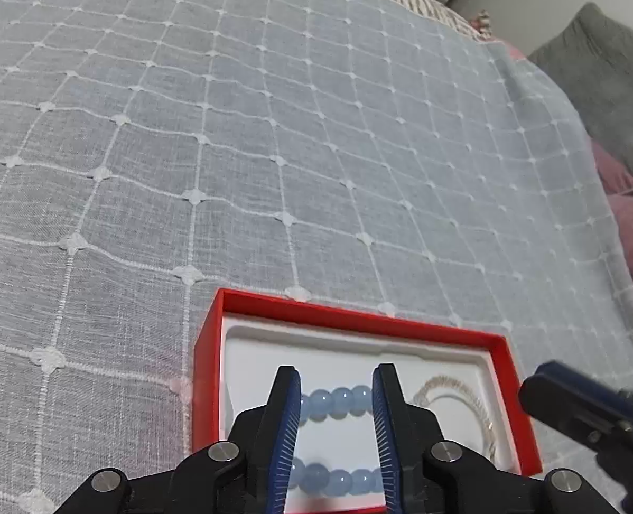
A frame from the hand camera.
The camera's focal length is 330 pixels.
Depth to the spot at column 632, row 356, please. In inches, please.
Looks like 16.6 inches.

From the camera's point of view, how much farther is the spot at column 496, row 27 than the spot at column 439, row 384 in inches?
Roughly 55.8 inches farther from the camera.

What distance separates the spot at column 297, row 334 from the camera in inches?
Roughly 7.0 inches from the viewpoint.

Find the depth of the spot at column 590, row 276. In inches, please.
It's 20.2 inches away.

Is the spot at column 126, row 399 nearer than 10 inches to the camera or not? (Y/N)
Y

